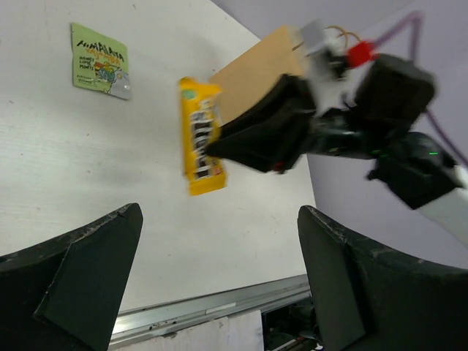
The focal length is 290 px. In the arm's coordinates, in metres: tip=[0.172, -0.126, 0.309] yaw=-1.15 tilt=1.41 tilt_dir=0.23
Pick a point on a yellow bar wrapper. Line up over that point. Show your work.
Yellow bar wrapper: pixel (203, 171)
Spot straight below the gripper: (38, 264)
Error right in the image ≈ 0.096 m
Error up in the image ≈ 0.097 m
Image right, in the arm's axes = (cos(yaw), sin(yaw)) = (cos(-1.15), sin(-1.15)) = (0.408, -0.913)
Image up, in the arm's axes = (-sin(yaw), cos(yaw)) = (0.913, 0.408)
Move = error right · image right + error up · image up = 0.096 · (0.408, -0.913) + 0.097 · (0.913, 0.408) = (0.128, -0.048) m
Goal = tip + move = (0.172, -0.126) + (0.128, -0.048) = (0.300, -0.174) m
Length of the move = √(0.128² + (-0.048)²) = 0.137 m
Lined up before moving (within 0.02 m)? 0.137 ≥ 0.02, so no
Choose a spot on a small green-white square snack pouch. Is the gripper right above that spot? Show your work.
Small green-white square snack pouch: pixel (99, 56)
Spot straight below the gripper: (38, 264)
Error right in the image ≈ 0.001 m
Error up in the image ≈ 0.316 m
Image right, in the arm's axes = (cos(yaw), sin(yaw)) = (cos(-1.15), sin(-1.15)) = (0.408, -0.913)
Image up, in the arm's axes = (-sin(yaw), cos(yaw)) = (0.913, 0.408)
Move = error right · image right + error up · image up = 0.001 · (0.408, -0.913) + 0.316 · (0.913, 0.408) = (0.289, 0.128) m
Goal = tip + move = (0.172, -0.126) + (0.289, 0.128) = (0.461, 0.002) m
Length of the move = √(0.289² + 0.128²) = 0.316 m
Lined up (within 0.02 m)? 0.316 ≥ 0.02, so no
